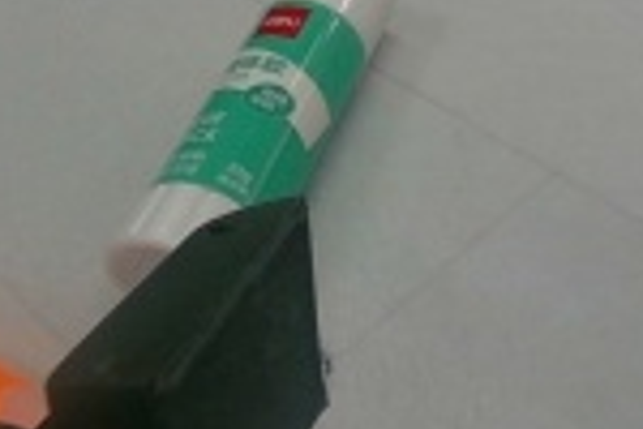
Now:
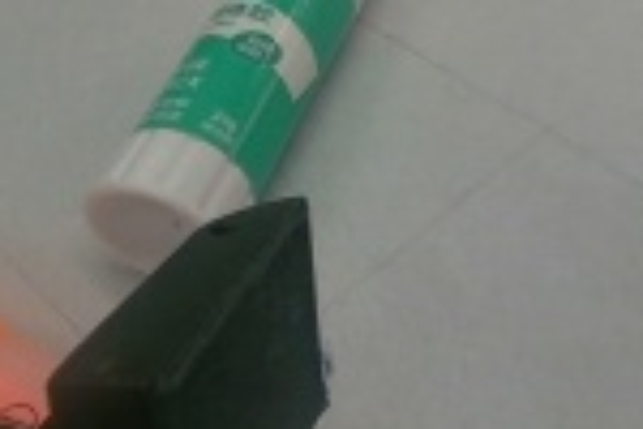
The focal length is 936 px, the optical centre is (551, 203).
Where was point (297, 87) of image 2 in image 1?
[310, 137]
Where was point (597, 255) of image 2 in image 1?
[606, 296]
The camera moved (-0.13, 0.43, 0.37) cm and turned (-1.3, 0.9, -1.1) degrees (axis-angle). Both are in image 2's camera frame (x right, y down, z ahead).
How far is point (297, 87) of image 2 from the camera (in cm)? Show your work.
In image 1: (310, 137)
Lens distortion: small
Corrected for the turn = (310, 137) rotated by (1.3, -0.9, 1.1) degrees = (295, 111)
Disparity in y = 111 - 87 = 24 px
Pixels from centre = 111 - 203 = -92 px
Depth = (focal length × move down - pixels from centre × move ahead) / disparity = (936 × 0.43 - (-92) × 0.37) / 24 = (402.48 - (-34.04)) / 24 = 436.52 / 24 = 18.2 cm
